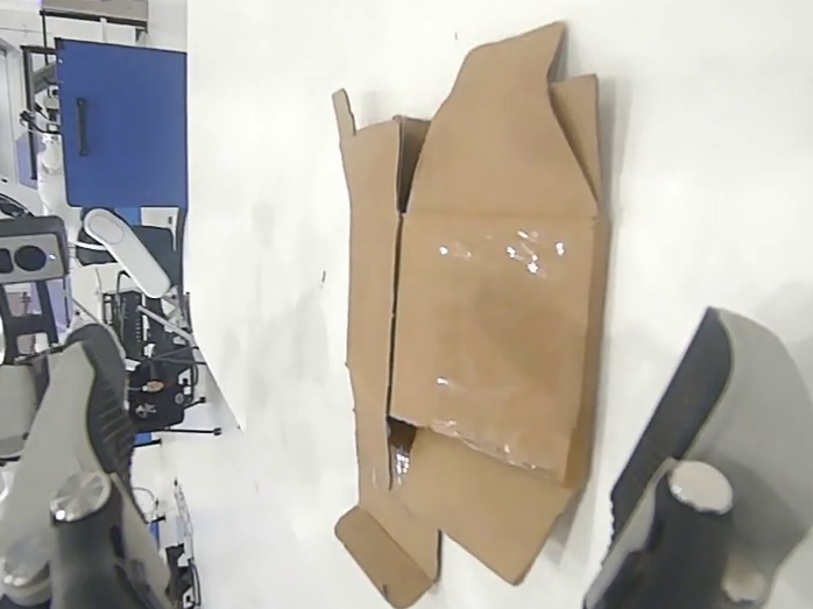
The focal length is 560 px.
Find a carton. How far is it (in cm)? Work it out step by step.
Location: (479, 216)
Edges: (470, 52), (474, 554)
Size in pixels = √((474 − 470)² + (554 − 52)²) = 502 px
Real size ≈ 17.3 cm
Distance = focal length × real size / size in pixels = 560 × 17.3 / 502 = 19.3 cm
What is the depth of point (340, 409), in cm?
32.0
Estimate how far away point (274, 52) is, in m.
0.390
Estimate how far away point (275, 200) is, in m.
0.404
